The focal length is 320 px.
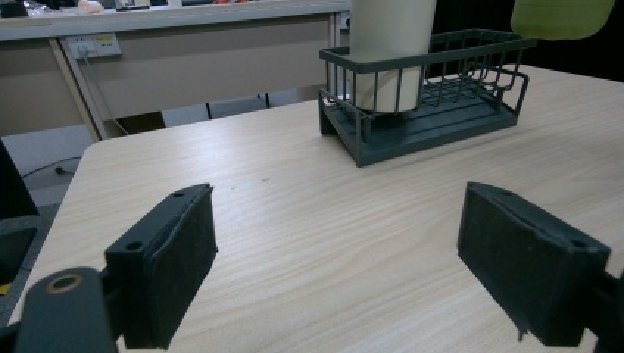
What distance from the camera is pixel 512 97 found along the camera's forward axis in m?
0.521

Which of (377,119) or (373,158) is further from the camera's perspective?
(377,119)

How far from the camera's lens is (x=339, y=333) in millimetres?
180

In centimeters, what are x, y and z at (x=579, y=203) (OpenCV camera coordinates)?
(22.9, 2.3, 27.1)

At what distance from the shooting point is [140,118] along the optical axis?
5.590ft

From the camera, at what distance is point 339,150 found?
376 millimetres

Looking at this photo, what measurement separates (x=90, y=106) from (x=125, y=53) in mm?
272

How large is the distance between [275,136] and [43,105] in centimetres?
136.8

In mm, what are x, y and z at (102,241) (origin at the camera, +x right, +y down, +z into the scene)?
(-173, 54, 262)

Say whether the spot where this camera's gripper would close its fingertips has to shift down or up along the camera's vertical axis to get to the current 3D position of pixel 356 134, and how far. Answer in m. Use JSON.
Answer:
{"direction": "up", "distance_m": 0.051}

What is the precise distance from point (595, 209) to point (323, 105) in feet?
0.912

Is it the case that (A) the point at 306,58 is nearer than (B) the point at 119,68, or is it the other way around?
(B) the point at 119,68

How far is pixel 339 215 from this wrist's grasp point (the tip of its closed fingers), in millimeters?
161

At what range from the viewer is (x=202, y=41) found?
1.397 meters

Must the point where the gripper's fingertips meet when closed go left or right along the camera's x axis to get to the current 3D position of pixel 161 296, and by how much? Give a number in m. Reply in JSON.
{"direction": "left", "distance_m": 0.043}

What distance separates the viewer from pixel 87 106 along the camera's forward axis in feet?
4.389

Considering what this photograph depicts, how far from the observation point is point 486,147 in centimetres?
36.7

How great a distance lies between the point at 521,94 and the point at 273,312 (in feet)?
1.263

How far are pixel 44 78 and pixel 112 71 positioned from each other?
0.773ft

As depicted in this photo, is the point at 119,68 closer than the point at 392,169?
No

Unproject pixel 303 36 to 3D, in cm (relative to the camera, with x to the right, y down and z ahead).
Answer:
(-3.9, -69.2, 156.6)

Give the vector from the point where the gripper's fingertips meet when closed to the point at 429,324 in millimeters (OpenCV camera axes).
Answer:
(57, 77, 68)

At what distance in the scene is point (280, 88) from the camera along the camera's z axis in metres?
1.661

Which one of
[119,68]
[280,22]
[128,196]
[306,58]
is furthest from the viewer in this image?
[306,58]

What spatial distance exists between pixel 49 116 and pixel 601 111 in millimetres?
1734

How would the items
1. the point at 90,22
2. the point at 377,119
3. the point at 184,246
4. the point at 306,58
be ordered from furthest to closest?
the point at 306,58 > the point at 90,22 > the point at 377,119 > the point at 184,246

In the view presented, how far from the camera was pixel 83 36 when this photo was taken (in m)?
1.211
